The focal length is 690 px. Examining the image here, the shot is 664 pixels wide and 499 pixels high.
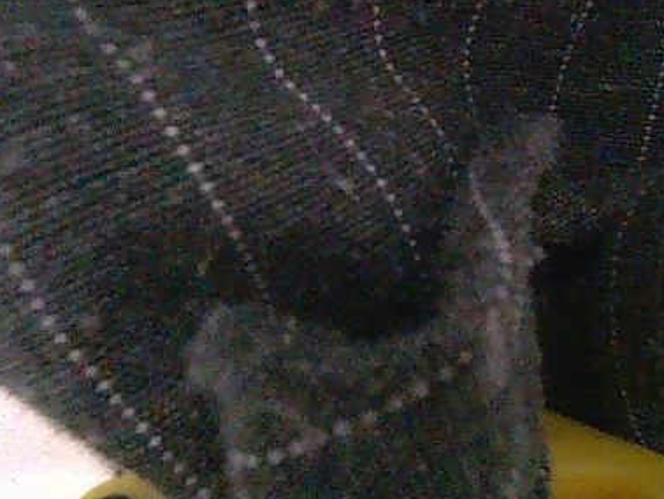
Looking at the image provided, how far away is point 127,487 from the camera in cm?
7.0

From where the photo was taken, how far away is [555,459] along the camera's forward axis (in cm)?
7.1

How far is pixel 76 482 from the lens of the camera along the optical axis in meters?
0.10

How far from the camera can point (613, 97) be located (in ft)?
0.25

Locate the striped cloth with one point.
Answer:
[382, 464]

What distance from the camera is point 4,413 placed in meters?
0.09
